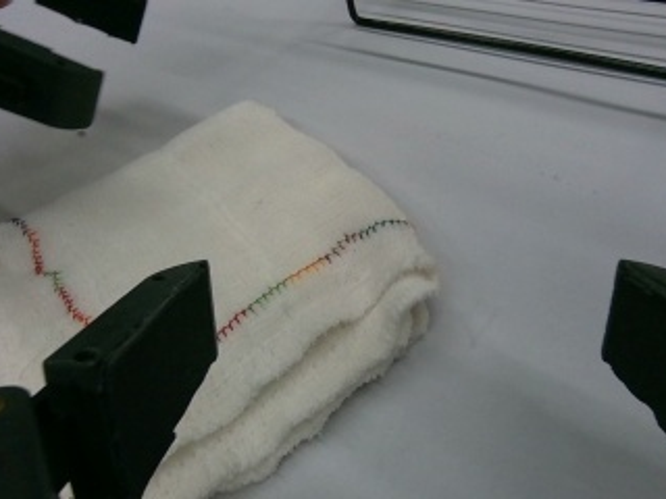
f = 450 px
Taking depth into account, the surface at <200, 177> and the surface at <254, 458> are 0.11 m apart.
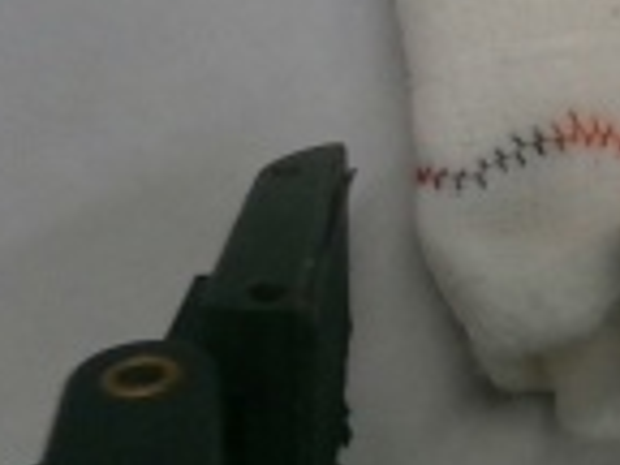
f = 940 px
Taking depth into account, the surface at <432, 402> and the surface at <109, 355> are 0.06 m apart.
